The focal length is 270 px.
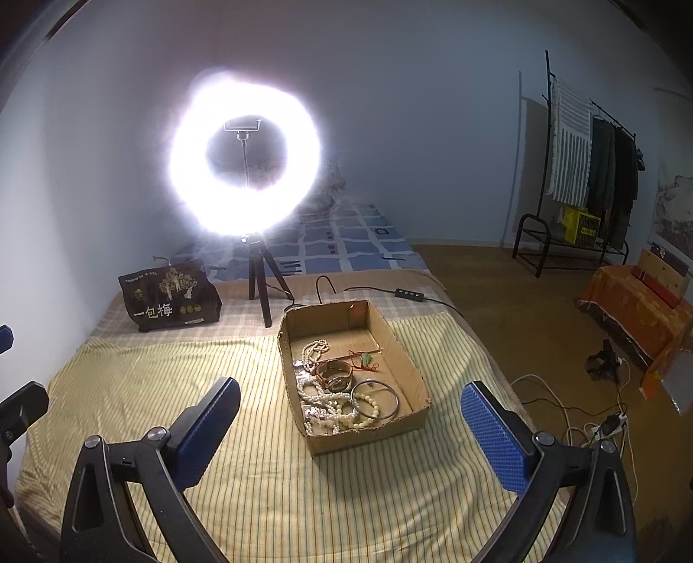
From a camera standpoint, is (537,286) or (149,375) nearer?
(149,375)

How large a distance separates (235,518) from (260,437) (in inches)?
5.01

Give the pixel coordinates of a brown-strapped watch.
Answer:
(334, 375)

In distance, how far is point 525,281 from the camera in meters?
1.455

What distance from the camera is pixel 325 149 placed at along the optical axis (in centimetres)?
150.9

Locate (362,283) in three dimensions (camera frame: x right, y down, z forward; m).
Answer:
(0.038, -0.045, 0.699)

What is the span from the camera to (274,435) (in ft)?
1.077

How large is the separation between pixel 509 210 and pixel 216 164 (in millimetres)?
2162

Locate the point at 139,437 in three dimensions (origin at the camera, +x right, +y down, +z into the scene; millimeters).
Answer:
(-330, 216, 283)

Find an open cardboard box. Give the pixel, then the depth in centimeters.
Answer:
[392, 342], 42.7 centimeters

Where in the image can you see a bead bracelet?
(368,407)

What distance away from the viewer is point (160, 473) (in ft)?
0.148

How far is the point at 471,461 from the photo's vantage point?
28.3cm

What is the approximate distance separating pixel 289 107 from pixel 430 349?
509 mm

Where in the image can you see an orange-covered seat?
[637,303]

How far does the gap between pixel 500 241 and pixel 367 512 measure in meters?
2.270

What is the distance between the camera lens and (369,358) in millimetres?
453

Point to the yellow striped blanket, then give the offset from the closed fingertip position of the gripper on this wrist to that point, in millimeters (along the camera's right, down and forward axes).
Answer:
[182, 377], offset (-303, 103, 276)

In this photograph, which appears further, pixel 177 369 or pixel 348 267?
pixel 348 267

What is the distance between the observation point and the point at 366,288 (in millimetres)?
673

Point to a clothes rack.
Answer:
(581, 173)

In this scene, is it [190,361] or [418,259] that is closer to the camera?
[190,361]

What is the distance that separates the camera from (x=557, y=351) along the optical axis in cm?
90.1
